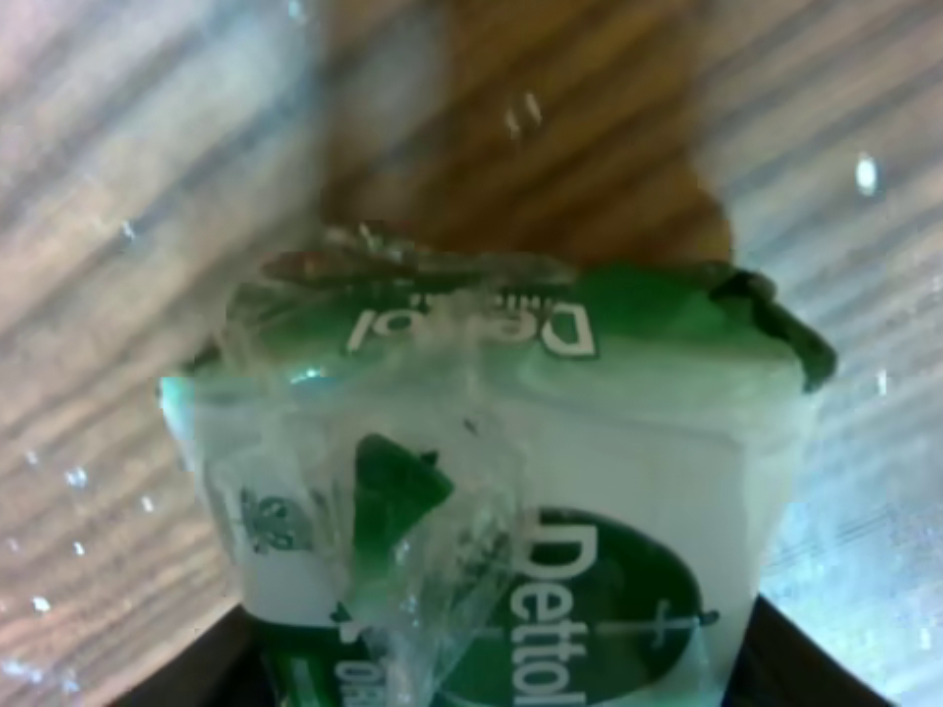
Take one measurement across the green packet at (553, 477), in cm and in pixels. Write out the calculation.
Real size: about 5.5 cm
Edges: (197, 477), (792, 477)
Size in pixels = 792 - 197 = 595 px
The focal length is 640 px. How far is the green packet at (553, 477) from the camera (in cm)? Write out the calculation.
Distance = focal length * real size / size in pixels = 640 * 5.5 / 595 = 5.9 cm
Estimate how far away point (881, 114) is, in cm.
6.4
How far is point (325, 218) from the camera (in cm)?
6.9
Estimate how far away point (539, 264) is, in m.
0.070
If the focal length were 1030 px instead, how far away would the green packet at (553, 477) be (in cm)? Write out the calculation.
Distance = focal length * real size / size in pixels = 1030 * 5.5 / 595 = 9.5 cm
